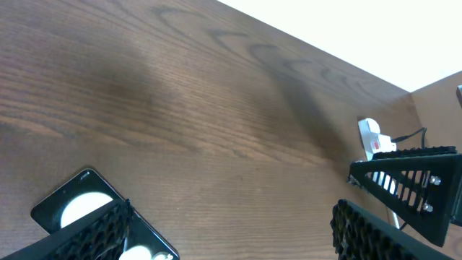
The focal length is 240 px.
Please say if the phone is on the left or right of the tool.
left
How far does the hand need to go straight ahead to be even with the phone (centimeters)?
13.8
